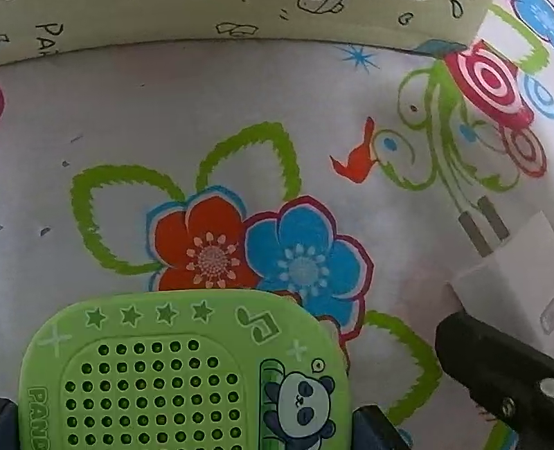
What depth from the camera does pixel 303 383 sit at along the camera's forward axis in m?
0.110

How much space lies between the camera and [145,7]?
5.27 inches

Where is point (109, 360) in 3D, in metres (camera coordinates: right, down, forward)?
(-0.043, 0.035, 0.101)

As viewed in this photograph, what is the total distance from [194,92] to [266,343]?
0.094 m

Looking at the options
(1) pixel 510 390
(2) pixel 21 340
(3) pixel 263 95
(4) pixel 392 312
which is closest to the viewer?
(1) pixel 510 390

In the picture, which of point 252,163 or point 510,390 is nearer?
point 510,390

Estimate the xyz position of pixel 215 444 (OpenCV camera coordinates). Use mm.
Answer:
(-14, 56, 99)

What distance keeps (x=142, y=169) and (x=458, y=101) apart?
0.459ft

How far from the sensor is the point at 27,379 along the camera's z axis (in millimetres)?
94

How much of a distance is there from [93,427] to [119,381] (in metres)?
0.015

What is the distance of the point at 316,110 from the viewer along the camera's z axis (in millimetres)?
157

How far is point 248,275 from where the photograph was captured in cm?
12.9

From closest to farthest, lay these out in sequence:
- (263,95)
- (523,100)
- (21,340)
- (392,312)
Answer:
1. (21,340)
2. (392,312)
3. (263,95)
4. (523,100)

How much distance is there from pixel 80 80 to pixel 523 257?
169mm

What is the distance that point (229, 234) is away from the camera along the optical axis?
0.132 meters

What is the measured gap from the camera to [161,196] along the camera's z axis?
13.3cm

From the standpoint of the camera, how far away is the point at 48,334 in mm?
99

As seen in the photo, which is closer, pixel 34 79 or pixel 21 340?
pixel 21 340

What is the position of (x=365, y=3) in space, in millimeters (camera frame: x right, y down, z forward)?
(38, -84, 145)

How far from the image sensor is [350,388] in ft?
0.398

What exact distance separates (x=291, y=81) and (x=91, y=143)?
0.079 metres

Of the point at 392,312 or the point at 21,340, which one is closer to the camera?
the point at 21,340

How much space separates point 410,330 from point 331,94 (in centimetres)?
9.2
